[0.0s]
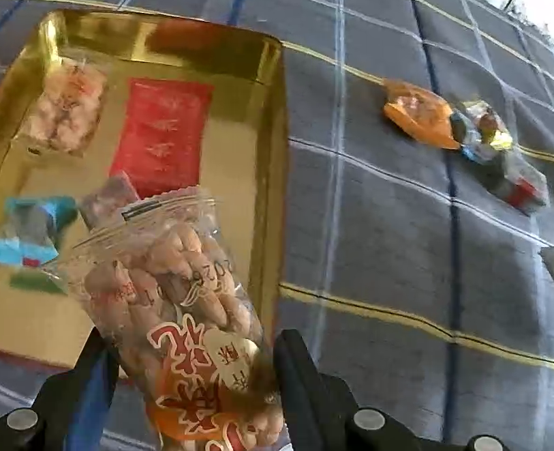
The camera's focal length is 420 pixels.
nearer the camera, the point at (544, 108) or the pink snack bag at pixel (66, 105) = the pink snack bag at pixel (66, 105)
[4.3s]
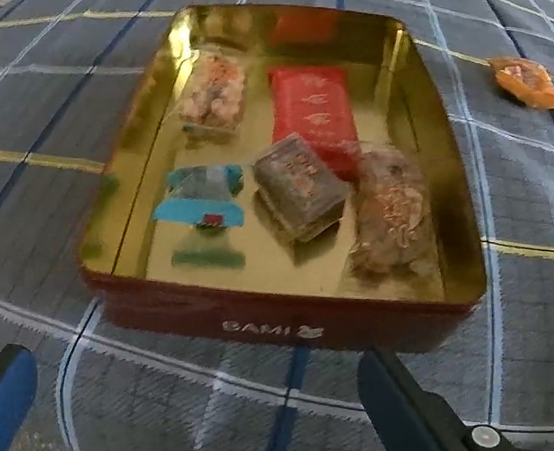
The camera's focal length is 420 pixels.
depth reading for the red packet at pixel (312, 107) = 10.5 in
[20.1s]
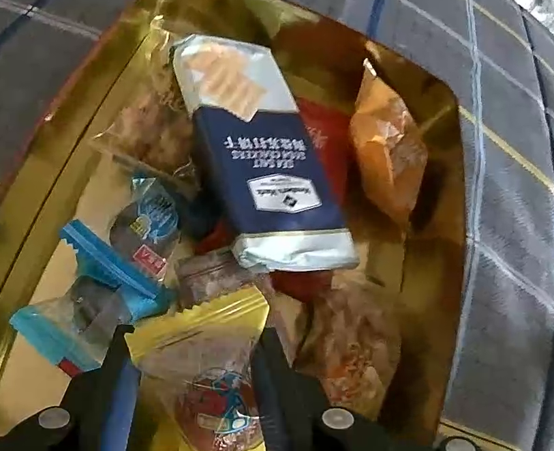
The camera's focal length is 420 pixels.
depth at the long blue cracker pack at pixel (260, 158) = 6.4 in
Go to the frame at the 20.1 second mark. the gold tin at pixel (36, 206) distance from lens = 5.9 in
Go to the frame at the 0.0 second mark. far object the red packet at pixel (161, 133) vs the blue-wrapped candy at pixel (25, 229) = the red packet
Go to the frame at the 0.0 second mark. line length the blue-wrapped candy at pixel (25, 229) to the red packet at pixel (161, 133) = 4.1 in
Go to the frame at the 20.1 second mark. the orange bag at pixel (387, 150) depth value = 7.5 in
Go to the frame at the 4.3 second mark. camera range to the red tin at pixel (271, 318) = 6.6 in
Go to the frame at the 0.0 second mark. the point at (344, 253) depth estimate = 10.4 in
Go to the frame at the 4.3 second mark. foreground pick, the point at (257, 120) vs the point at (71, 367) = the point at (71, 367)
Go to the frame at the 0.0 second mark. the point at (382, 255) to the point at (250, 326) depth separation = 6.2 in
